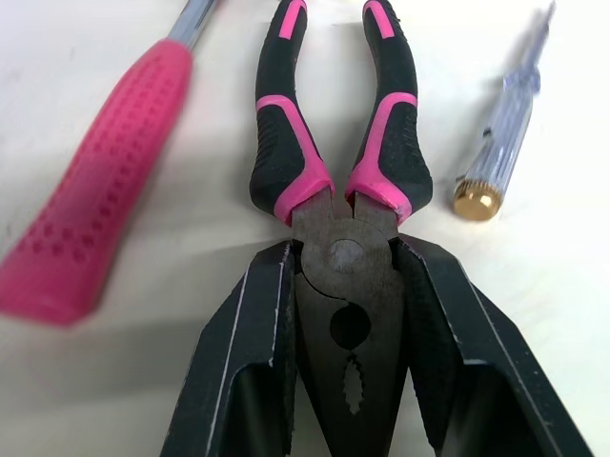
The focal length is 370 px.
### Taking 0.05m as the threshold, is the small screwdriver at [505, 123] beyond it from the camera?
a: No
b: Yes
b

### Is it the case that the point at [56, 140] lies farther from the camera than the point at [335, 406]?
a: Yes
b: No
a

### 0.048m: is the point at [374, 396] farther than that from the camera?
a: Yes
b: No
a

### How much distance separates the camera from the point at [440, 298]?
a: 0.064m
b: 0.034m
a

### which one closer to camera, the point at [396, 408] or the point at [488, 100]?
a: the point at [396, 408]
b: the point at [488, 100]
a

